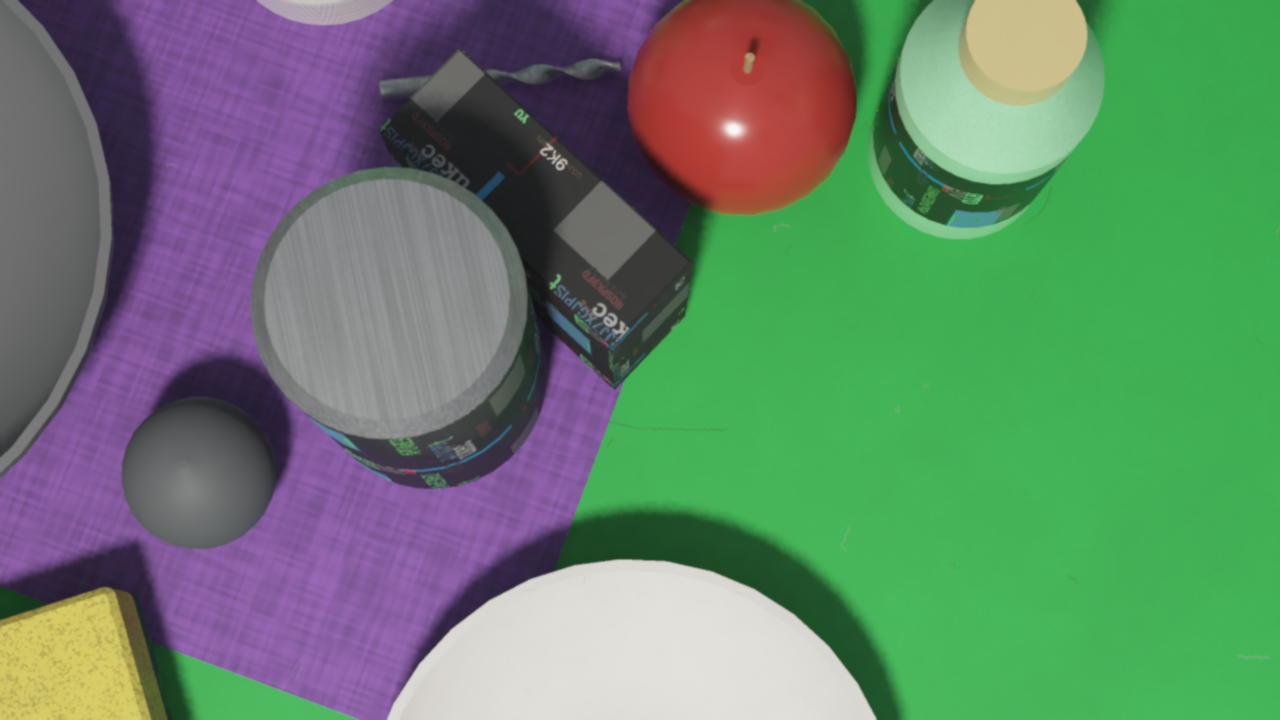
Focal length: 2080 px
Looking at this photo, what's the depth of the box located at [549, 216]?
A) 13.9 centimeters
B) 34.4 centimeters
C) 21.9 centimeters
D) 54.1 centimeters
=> D) 54.1 centimeters
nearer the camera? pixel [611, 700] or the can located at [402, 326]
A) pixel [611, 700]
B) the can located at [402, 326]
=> B) the can located at [402, 326]
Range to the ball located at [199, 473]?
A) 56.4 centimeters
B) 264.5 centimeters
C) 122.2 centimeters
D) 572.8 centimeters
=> A) 56.4 centimeters
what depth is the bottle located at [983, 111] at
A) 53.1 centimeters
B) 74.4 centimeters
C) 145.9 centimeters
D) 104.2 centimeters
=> A) 53.1 centimeters
